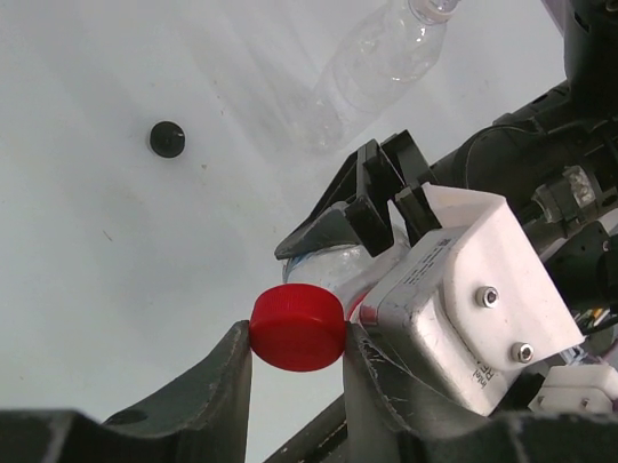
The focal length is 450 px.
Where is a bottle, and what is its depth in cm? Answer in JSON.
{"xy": [394, 46], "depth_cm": 30.0}
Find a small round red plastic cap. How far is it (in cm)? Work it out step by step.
Location: (297, 319)
Endpoints: (250, 328), (345, 328)
Size in the image = 345 - 250 = 95 px
True size ≈ 3.0 cm
Depth = focal length · true size / size in the image = 450 · 3.0 / 95 = 14.2 cm
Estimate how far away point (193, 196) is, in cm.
40.0
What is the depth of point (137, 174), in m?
0.386
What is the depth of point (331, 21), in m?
0.474
